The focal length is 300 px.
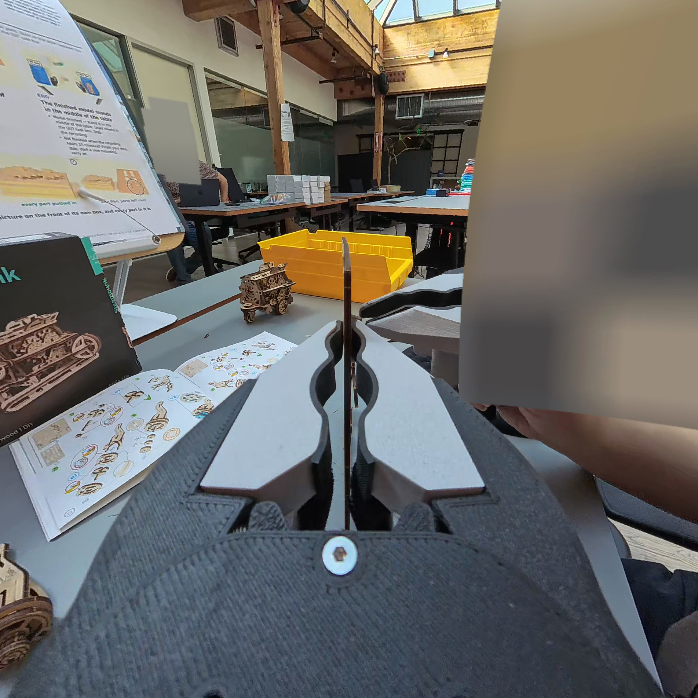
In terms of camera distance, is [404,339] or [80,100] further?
[80,100]

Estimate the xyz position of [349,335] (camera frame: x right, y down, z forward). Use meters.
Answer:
(0.000, -0.006, 0.125)

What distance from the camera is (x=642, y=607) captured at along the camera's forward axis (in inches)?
11.08

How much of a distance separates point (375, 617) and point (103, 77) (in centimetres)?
65.7

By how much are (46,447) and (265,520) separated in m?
0.344

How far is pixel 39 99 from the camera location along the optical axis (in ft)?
1.163

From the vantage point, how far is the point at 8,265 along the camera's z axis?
253 mm

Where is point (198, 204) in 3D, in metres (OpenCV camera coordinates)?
(-1.244, -1.196, 2.453)

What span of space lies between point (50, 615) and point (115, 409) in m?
0.181

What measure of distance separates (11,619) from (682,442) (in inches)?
16.69

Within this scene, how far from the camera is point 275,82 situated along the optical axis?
3.996 metres

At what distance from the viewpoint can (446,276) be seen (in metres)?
0.186

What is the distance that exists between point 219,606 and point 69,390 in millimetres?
387

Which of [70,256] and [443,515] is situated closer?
[443,515]

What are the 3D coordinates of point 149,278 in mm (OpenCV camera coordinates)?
(-2135, -755, 3163)

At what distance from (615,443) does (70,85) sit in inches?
27.95

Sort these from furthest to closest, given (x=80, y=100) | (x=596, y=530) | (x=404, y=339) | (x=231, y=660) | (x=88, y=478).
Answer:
(x=80, y=100) > (x=88, y=478) > (x=596, y=530) > (x=404, y=339) > (x=231, y=660)

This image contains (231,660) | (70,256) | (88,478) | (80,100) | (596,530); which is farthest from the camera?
(80,100)

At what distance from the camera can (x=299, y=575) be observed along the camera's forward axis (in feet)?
0.157

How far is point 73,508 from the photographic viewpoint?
0.733 ft

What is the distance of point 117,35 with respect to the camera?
3405 mm

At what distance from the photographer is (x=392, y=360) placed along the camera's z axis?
10.4 centimetres
